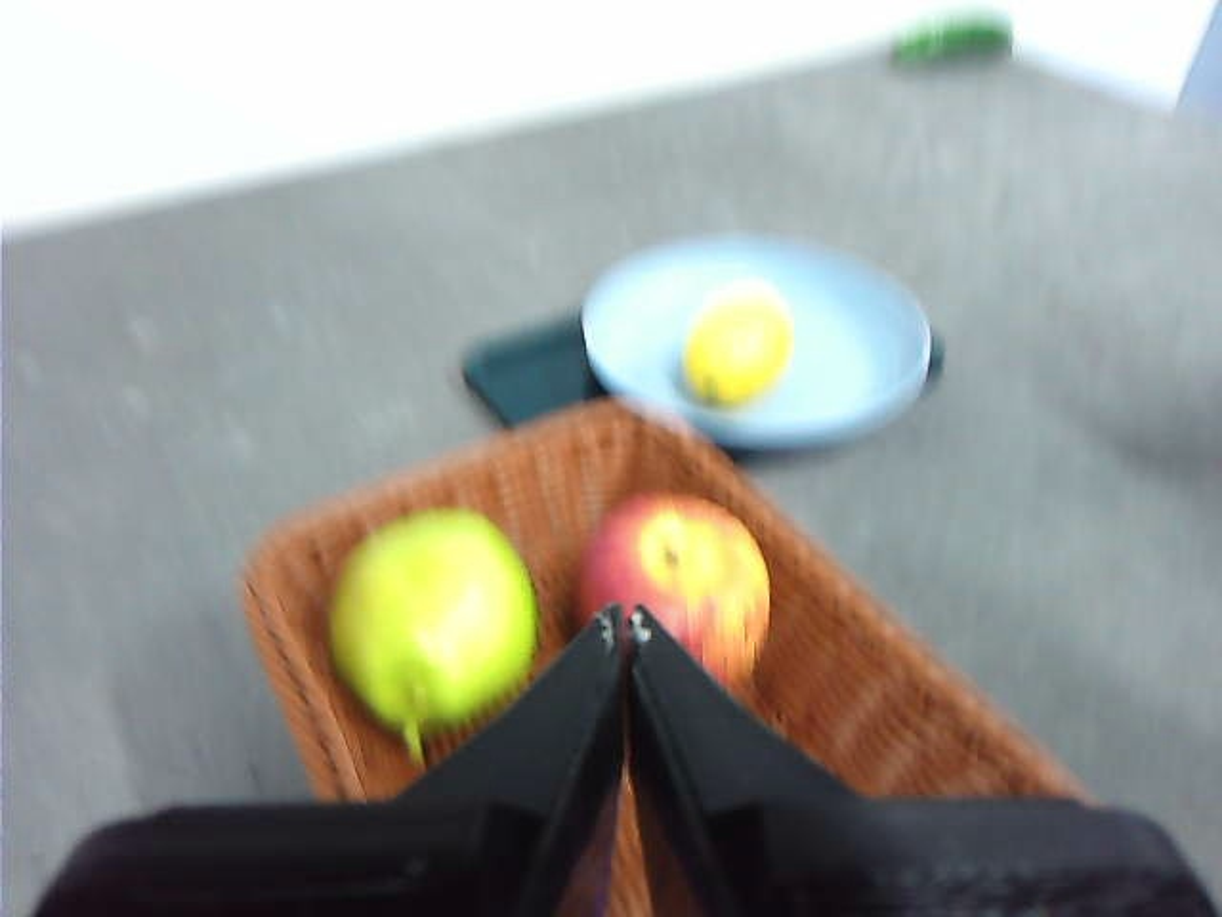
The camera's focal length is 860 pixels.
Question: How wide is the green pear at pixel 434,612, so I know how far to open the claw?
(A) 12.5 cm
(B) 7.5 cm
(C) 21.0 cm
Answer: (B) 7.5 cm

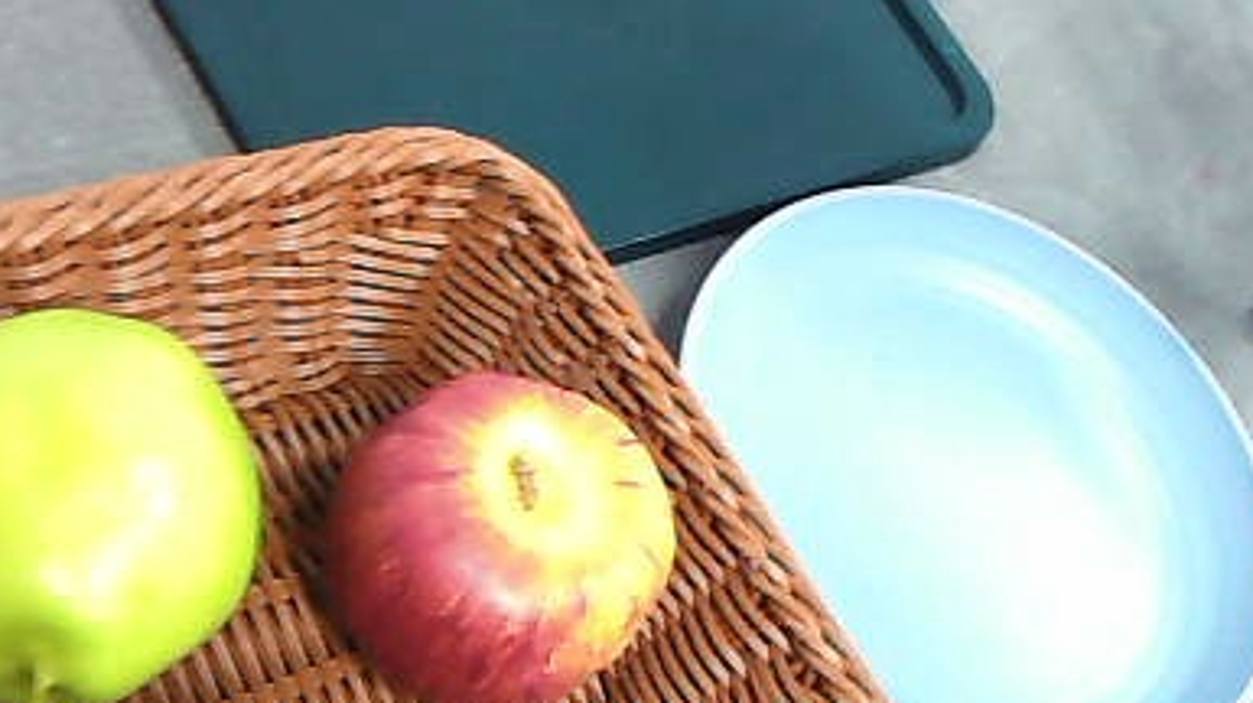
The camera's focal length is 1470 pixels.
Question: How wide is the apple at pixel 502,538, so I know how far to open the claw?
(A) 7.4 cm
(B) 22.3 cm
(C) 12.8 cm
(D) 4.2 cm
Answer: (A) 7.4 cm

